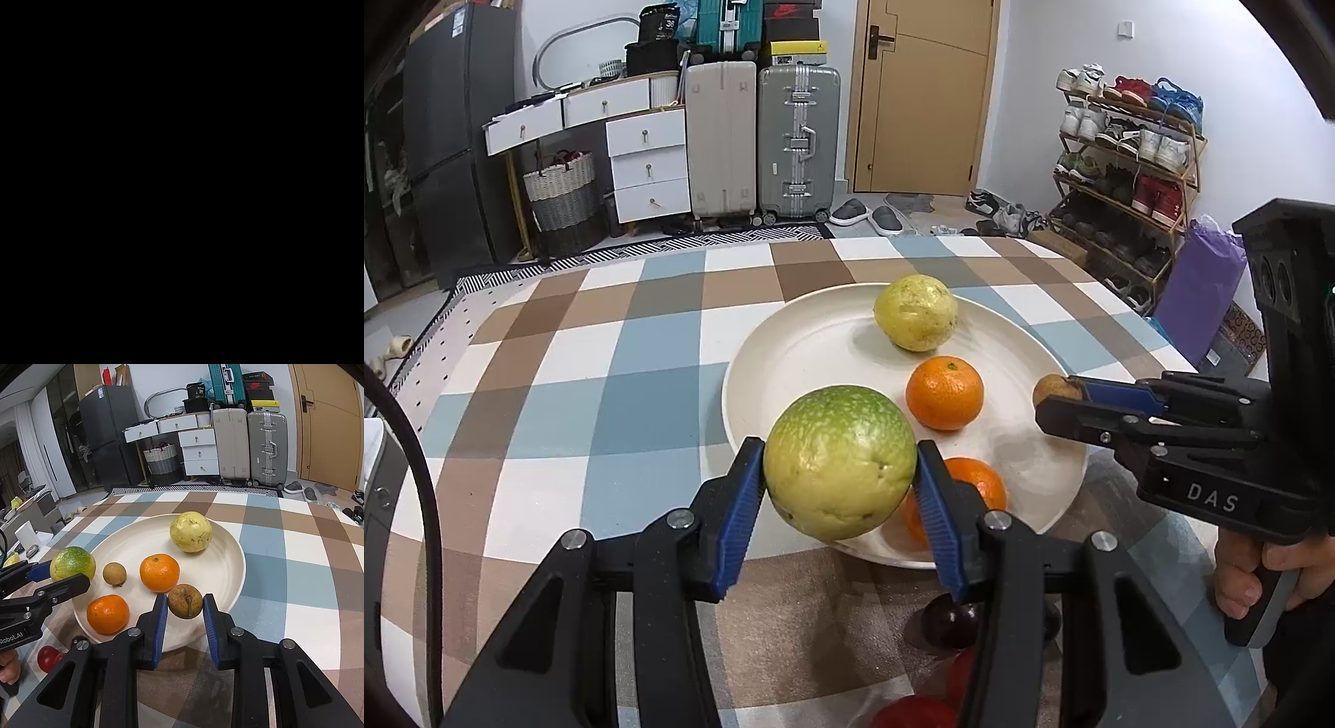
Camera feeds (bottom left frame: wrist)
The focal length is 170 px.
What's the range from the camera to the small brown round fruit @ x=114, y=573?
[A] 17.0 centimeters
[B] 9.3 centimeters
[A] 17.0 centimeters
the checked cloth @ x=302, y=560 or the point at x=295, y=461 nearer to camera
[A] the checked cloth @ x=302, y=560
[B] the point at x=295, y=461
[A] the checked cloth @ x=302, y=560
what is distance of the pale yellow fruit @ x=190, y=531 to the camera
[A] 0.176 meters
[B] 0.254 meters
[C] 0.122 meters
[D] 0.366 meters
[A] 0.176 meters
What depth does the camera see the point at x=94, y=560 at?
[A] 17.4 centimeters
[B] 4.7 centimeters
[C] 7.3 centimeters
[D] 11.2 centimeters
[A] 17.4 centimeters
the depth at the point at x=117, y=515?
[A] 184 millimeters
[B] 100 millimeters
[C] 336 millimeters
[C] 336 millimeters
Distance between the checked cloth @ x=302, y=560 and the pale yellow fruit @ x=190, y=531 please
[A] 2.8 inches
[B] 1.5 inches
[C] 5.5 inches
[C] 5.5 inches
